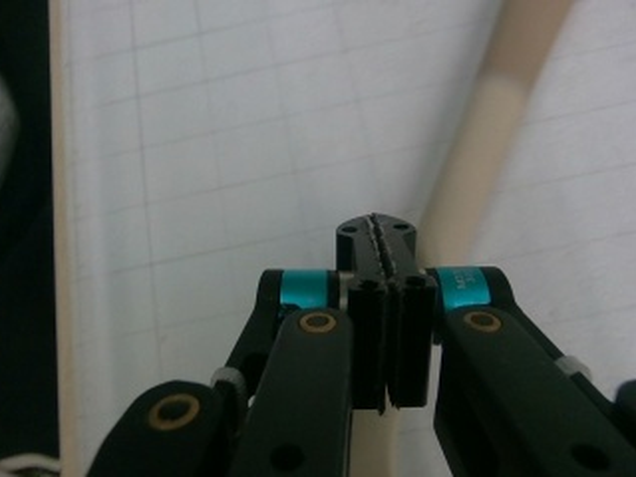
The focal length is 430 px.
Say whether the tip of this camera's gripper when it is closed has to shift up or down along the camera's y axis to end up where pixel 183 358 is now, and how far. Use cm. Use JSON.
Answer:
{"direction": "down", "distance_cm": 2.8}

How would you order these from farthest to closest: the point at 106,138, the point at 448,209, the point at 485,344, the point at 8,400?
the point at 8,400, the point at 106,138, the point at 448,209, the point at 485,344

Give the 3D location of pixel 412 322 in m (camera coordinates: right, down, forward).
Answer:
(0.016, 0.014, 0.074)

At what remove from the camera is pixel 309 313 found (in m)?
0.071

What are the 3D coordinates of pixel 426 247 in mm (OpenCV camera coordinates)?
(28, 2, 110)

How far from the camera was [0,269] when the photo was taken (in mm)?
219

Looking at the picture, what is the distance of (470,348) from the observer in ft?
0.198

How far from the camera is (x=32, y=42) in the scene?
0.854 feet

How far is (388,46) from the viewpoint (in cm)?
14.3

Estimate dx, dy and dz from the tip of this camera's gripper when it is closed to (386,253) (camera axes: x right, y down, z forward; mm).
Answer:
(2, -3, -27)

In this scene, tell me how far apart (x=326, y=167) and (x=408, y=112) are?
32 mm

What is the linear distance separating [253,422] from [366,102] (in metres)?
0.113

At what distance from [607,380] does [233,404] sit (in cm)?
10.2

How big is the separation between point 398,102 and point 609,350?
0.094 m

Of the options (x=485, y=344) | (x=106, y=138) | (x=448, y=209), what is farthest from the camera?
(x=106, y=138)

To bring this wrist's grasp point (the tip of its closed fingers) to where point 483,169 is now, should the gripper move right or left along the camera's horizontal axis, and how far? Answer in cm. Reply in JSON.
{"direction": "right", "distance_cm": 3.8}

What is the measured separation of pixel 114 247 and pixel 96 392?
4.3 centimetres

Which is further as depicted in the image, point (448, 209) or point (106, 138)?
point (106, 138)

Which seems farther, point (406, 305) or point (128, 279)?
point (128, 279)

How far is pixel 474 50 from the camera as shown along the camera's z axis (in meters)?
0.140

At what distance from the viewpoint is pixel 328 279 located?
0.082 meters

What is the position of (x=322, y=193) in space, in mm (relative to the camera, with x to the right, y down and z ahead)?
(2, -14, 133)

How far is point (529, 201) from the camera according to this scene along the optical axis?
0.411 feet

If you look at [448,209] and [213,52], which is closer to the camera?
[448,209]

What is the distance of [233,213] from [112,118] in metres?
0.057

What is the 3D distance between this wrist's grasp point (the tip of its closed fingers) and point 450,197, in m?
0.034

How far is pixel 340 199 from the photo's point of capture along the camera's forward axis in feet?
0.432
